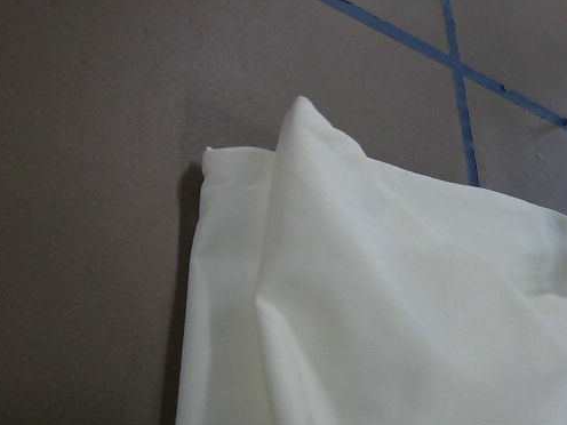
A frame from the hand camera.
Question: What's the difference between how far the surface at <424, 187> is and how far the surface at <58, 223> is from the camera?
(a) 10 cm (b) 5 cm (c) 21 cm
Answer: (a) 10 cm

Question: Find the depth of the surface at <477, 166>.
(a) 69 cm (b) 7 cm (c) 15 cm (d) 32 cm
Answer: (d) 32 cm

Question: How far away does the surface at <175, 197> sit from the point where this was shot?
(a) 13 cm (b) 19 cm
Answer: (b) 19 cm

Question: The surface at <58, 223> to the surface at <175, 197>, how far?
(a) 3 cm (b) 4 cm
Answer: (b) 4 cm

